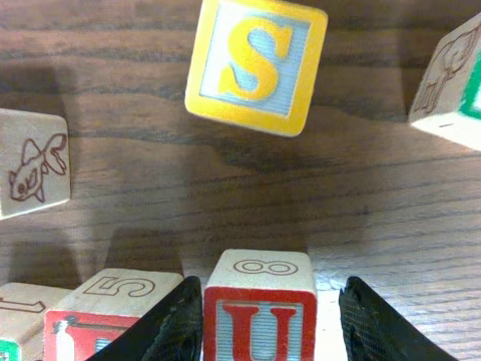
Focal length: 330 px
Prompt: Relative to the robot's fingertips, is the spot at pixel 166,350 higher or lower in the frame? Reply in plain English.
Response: The spot at pixel 166,350 is lower in the frame.

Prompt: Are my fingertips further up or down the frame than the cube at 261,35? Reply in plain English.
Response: The fingertips are further down in the frame.

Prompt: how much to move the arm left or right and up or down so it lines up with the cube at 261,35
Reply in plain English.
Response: 0.001 meters to the left and 0.069 meters up, roughly.

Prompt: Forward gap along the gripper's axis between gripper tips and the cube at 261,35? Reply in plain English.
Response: 0.013 meters ahead.

